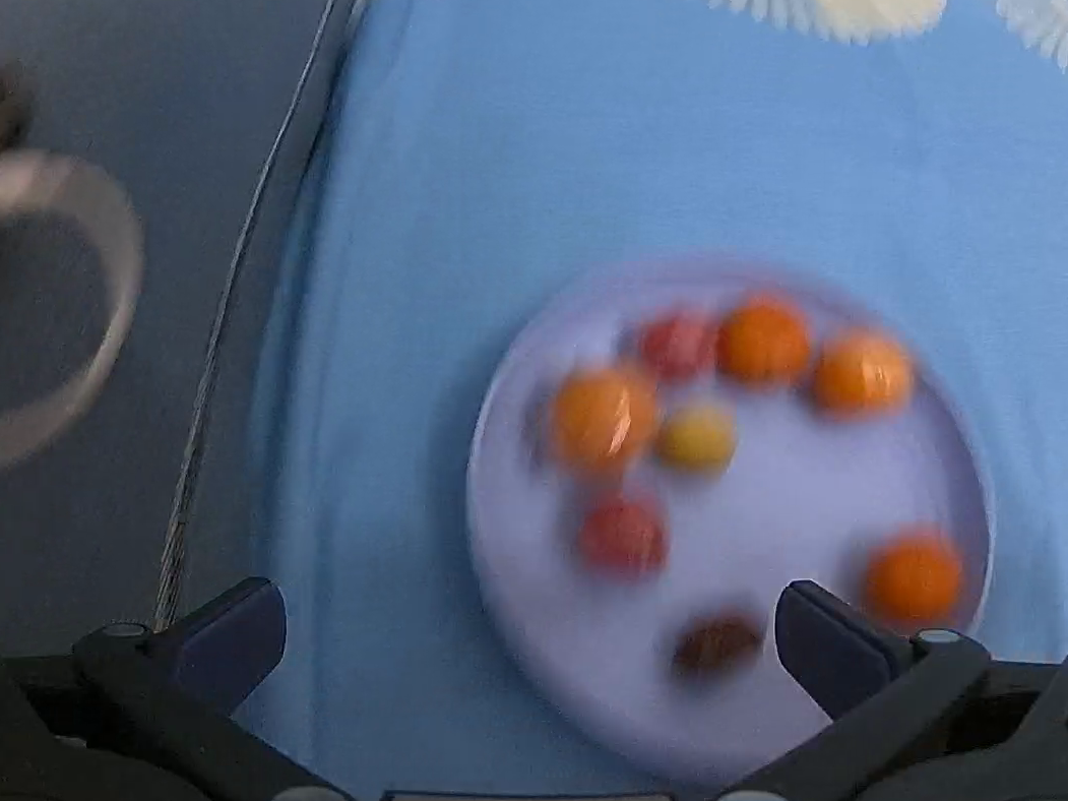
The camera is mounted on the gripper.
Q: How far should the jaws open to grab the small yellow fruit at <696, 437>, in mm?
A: Close to 29mm.
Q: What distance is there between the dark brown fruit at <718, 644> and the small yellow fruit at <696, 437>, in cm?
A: Just about 7.5cm.
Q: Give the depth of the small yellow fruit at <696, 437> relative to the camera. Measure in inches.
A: I'd estimate 10.6in.
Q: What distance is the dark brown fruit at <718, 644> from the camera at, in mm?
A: The depth is 234mm.
